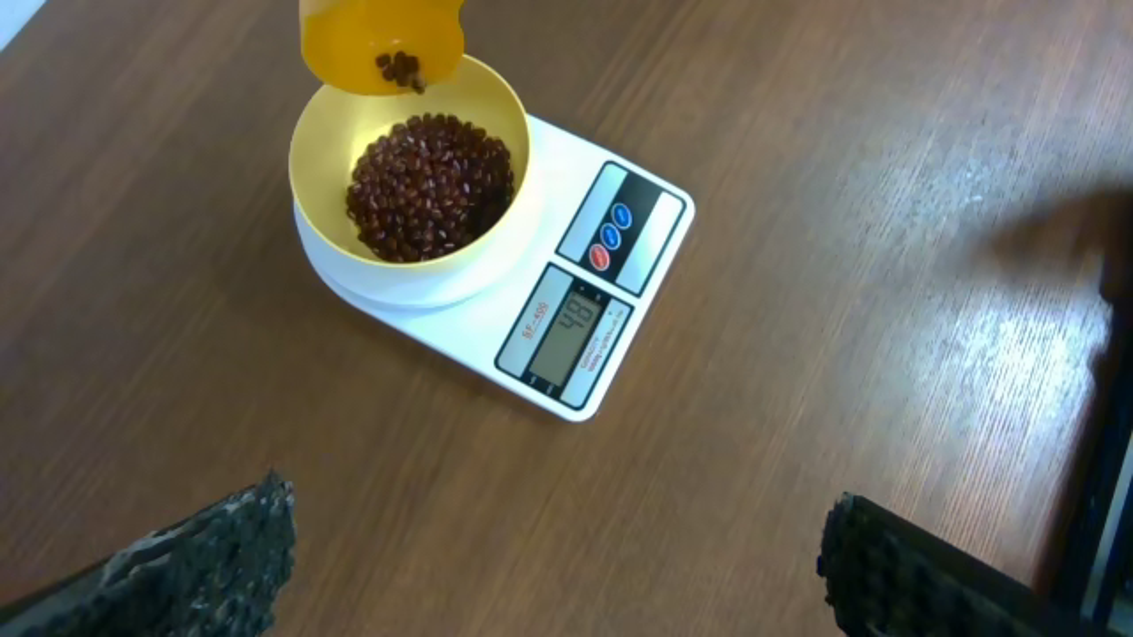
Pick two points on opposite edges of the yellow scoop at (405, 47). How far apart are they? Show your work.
True size ≈ 6.3 cm
Endpoints: (301, 47), (462, 47)
Apparent size = 462 - 301 = 161 px
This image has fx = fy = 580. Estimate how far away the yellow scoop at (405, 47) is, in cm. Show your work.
Depth = focal length × true size / apparent size = 580 × 6.3 / 161 = 22.7 cm
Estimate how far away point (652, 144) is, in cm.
37.3
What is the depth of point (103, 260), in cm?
36.2
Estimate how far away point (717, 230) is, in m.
0.36
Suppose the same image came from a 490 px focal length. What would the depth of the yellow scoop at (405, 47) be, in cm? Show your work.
Depth = focal length × true size / apparent size = 490 × 6.3 / 161 = 19.2 cm
